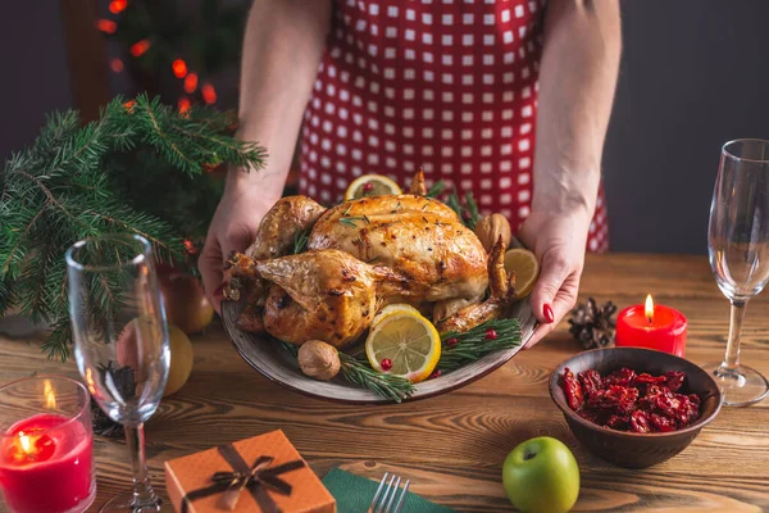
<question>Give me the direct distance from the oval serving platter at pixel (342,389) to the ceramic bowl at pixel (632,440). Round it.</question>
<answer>Approx. 0.3 m</answer>
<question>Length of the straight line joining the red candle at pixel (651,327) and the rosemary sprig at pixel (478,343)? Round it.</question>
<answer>Approx. 0.2 m</answer>
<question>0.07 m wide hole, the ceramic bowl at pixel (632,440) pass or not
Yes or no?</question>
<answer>No</answer>
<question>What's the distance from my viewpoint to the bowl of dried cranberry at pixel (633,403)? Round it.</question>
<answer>Approx. 1.2 m</answer>
